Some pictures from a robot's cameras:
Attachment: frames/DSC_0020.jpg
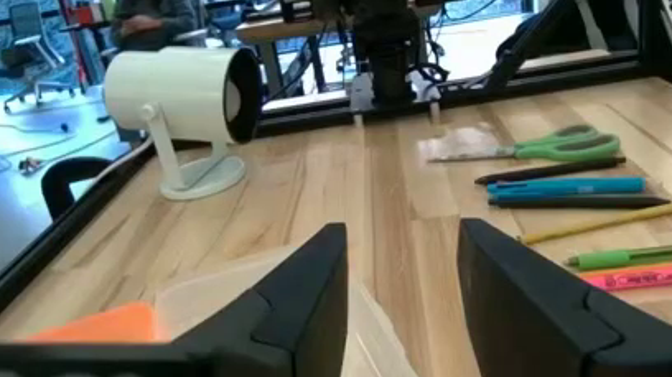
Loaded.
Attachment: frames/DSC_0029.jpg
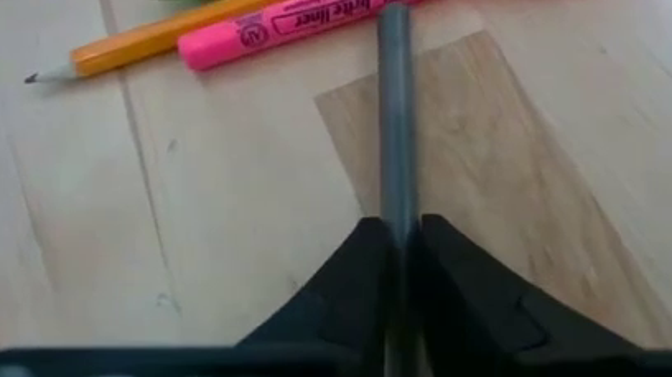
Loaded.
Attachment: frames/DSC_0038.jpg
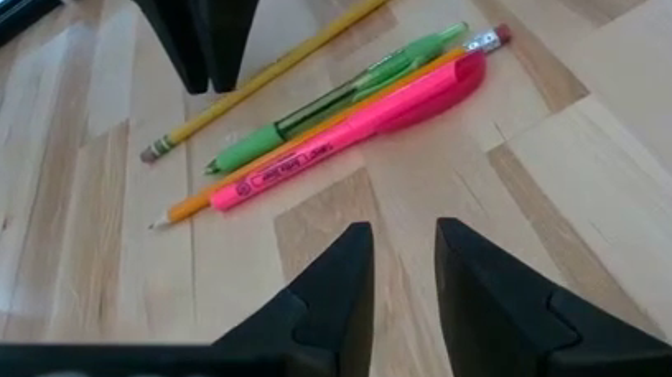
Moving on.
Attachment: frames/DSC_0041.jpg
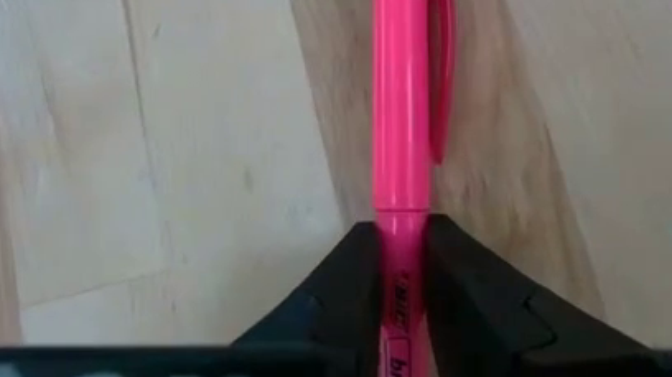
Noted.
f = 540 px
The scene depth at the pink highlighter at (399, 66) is 86 mm.
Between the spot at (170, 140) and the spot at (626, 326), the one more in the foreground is the spot at (626, 326).
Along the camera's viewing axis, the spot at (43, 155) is 111 mm out.
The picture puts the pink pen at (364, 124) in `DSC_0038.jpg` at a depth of 224 mm.
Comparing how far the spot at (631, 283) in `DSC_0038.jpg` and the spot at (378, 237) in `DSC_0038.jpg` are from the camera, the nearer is the spot at (631, 283) in `DSC_0038.jpg`.
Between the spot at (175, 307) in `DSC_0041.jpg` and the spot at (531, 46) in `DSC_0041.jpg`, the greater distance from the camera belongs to the spot at (175, 307) in `DSC_0041.jpg`.
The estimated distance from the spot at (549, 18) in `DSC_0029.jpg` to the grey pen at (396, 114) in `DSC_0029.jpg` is 37 mm.
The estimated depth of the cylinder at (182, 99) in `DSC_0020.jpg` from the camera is 563 mm.
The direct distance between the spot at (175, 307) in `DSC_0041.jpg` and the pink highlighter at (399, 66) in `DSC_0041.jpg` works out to 62 mm.
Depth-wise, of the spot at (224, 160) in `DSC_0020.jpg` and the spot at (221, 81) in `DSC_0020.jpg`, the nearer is the spot at (221, 81) in `DSC_0020.jpg`.
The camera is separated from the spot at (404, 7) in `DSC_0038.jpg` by 270 mm.
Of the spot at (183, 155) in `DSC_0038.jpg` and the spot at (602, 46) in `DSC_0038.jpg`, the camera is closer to the spot at (602, 46) in `DSC_0038.jpg`.
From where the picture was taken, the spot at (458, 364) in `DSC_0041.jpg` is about 85 mm away.
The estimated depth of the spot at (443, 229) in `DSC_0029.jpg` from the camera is 96 mm.
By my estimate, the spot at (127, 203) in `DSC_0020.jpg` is 644 mm from the camera.
